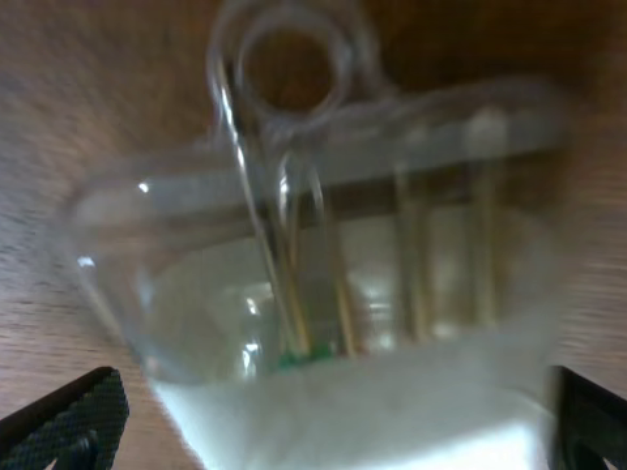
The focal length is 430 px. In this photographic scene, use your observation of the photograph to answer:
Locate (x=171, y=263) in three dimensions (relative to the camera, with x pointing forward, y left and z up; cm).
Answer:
(9.0, 3.0, -0.6)

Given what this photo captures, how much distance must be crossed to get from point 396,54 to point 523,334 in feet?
0.22

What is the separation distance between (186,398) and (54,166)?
0.210 ft

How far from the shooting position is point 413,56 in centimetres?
7.0

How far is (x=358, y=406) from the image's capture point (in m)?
0.11

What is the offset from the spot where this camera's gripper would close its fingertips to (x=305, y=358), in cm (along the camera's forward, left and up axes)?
(0.4, 0.4, 0.6)

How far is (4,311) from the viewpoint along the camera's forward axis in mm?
101

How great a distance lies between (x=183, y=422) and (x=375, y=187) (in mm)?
83

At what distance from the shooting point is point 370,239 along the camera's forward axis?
0.277 ft

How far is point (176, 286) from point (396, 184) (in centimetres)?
5.1

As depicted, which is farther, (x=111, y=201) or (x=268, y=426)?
(x=268, y=426)

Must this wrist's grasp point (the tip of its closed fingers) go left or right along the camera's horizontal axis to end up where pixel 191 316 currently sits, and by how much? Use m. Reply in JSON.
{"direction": "left", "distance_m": 0.030}

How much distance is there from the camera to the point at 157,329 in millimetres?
99

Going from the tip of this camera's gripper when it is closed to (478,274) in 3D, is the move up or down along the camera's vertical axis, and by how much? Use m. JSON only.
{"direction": "up", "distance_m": 0.026}

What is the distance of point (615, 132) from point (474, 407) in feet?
0.23

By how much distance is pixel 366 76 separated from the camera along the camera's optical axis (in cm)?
7.2

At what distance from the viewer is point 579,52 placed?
68 mm

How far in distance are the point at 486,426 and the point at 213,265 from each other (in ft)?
0.26

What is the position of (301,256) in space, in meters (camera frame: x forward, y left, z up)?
(0.087, 0.002, -0.004)

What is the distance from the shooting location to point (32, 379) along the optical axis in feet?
0.36

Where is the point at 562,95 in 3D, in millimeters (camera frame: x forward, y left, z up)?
(71, -43, 24)

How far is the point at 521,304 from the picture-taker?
91mm

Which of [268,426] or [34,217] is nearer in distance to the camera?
[34,217]

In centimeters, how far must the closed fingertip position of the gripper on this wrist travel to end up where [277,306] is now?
2.2

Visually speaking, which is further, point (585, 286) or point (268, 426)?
point (268, 426)
